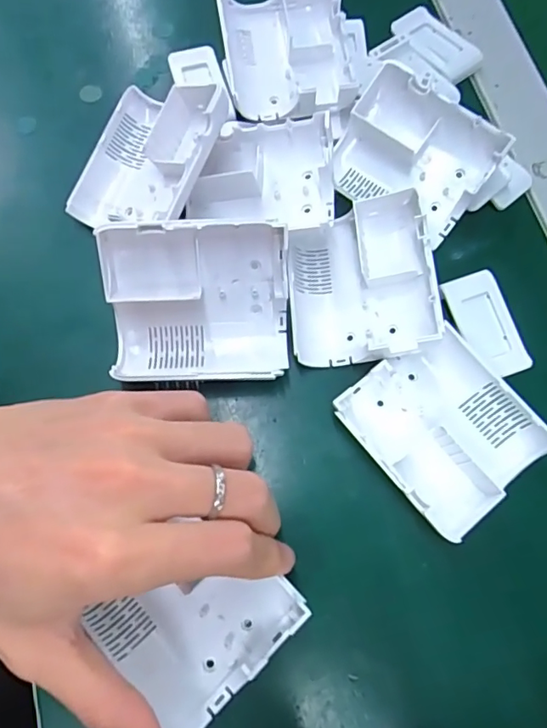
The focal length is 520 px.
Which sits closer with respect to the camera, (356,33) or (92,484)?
(92,484)

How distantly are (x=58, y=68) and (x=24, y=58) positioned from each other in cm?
2.4

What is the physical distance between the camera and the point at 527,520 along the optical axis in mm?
240

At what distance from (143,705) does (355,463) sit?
0.127m

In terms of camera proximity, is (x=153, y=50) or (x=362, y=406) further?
(x=153, y=50)

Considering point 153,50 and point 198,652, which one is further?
point 153,50

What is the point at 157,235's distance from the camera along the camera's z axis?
0.217 m

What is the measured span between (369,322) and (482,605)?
140 millimetres

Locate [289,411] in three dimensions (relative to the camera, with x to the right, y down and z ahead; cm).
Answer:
(0.8, 2.3, 25.0)

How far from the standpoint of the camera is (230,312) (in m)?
0.244

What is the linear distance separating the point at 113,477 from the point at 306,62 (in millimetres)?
257

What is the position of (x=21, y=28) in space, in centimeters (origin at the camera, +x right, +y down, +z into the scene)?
(-15.6, -20.8, 32.1)

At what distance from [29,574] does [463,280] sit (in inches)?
9.05

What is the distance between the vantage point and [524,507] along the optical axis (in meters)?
0.240

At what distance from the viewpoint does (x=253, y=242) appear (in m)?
0.226

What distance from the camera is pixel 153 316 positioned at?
9.49 inches

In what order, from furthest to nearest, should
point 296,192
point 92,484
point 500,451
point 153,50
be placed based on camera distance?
point 153,50 > point 296,192 > point 500,451 > point 92,484

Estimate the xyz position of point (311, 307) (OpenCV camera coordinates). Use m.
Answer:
(0.019, -0.029, 0.265)

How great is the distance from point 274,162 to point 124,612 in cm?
22.6

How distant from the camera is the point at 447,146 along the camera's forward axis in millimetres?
279

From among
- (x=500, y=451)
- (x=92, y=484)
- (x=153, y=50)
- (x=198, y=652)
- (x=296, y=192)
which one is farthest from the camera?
(x=153, y=50)

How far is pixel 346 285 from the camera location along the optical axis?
265mm

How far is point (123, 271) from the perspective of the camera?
0.744ft
